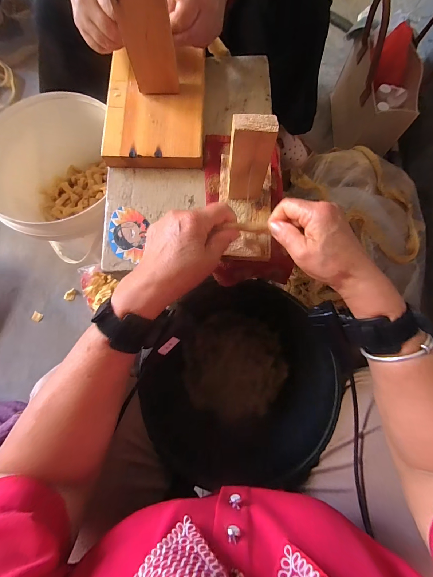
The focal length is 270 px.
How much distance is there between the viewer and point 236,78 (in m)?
0.406

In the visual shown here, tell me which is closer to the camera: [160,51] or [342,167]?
[160,51]

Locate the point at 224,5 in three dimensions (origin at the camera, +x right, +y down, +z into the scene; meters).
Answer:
(0.011, -0.396, 0.339)

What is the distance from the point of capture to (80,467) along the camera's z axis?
0.262 metres

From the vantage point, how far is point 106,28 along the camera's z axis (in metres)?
0.321

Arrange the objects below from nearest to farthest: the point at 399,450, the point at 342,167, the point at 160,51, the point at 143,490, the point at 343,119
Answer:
1. the point at 399,450
2. the point at 160,51
3. the point at 143,490
4. the point at 342,167
5. the point at 343,119

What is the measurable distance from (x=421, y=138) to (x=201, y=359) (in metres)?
0.910

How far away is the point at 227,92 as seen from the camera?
40.4cm

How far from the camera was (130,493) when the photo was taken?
1.144 feet

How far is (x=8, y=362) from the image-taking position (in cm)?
78.6

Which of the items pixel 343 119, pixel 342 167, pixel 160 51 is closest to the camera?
pixel 160 51

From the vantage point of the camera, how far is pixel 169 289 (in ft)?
0.844

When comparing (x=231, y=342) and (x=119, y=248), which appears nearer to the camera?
(x=119, y=248)

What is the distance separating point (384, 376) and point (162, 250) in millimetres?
247

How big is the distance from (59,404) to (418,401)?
1.044 feet

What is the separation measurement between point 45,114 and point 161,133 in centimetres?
40.7

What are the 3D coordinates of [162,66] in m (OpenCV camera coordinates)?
(-0.071, -0.297, 0.334)

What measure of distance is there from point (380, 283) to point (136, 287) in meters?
0.225

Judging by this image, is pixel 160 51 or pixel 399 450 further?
pixel 160 51

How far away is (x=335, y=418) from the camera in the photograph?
40.9cm

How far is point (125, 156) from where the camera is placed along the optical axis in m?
0.364

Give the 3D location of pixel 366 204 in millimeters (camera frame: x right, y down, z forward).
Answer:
(358, -204, 610)
